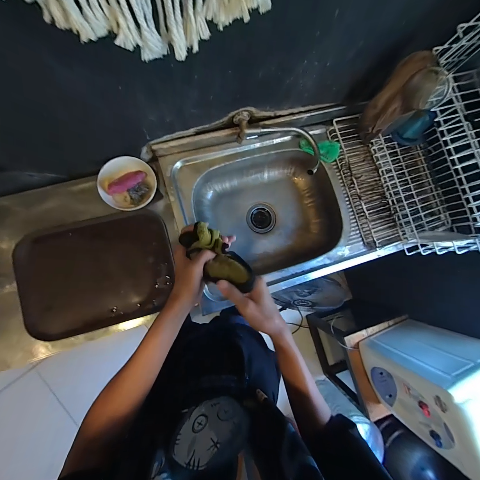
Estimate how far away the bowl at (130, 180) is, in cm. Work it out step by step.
Edge pixels: (96, 183), (157, 183)
True size ≈ 16.9 cm
Size in pixels = 157 − 96 = 61 px
Focal length ≈ 220 px
Depth = focal length × true size ÷ size in pixels = 220 × 16.9 ÷ 61 = 61.0 cm
